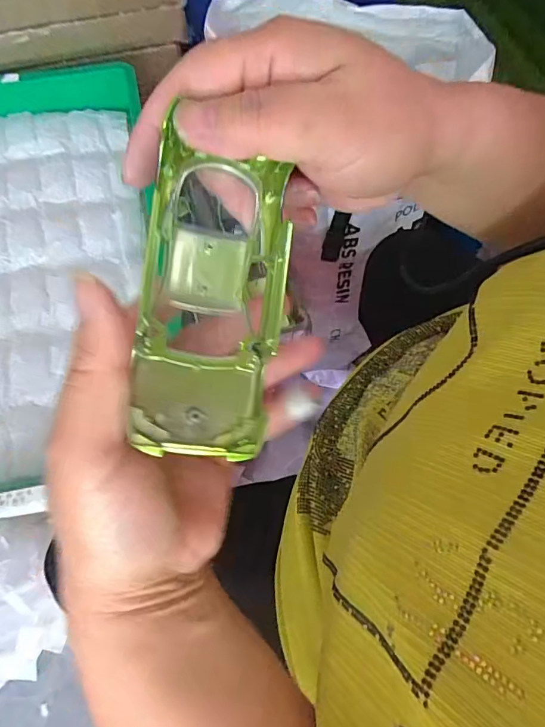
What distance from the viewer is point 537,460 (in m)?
0.164

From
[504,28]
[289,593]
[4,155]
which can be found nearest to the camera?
[289,593]

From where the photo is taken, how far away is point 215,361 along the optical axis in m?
0.198

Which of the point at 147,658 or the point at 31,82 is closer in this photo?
the point at 147,658

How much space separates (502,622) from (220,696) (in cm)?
11.2

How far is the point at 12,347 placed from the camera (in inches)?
20.09

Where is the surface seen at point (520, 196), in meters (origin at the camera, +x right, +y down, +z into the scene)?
(0.130, -0.087, 0.249)

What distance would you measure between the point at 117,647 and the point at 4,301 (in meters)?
0.462

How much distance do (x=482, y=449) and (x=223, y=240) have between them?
13.6 centimetres

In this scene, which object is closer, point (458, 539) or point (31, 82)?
point (458, 539)

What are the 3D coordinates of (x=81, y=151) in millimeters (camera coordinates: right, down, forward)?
(-251, -278, 624)

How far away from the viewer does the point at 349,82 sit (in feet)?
0.564

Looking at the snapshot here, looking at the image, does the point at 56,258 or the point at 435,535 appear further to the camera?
the point at 56,258

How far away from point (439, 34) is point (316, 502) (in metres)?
0.703

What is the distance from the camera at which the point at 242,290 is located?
0.213 metres

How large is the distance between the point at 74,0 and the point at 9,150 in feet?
0.661

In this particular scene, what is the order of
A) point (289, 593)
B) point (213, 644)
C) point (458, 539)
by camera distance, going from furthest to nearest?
point (289, 593) → point (213, 644) → point (458, 539)

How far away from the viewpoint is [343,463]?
1.151 ft

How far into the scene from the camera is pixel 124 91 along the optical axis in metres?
0.630

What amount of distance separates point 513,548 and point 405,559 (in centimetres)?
3.7

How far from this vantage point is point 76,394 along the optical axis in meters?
0.152

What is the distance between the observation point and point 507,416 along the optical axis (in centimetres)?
18.2

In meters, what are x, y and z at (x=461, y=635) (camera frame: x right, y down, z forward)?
(0.058, 0.083, 0.146)
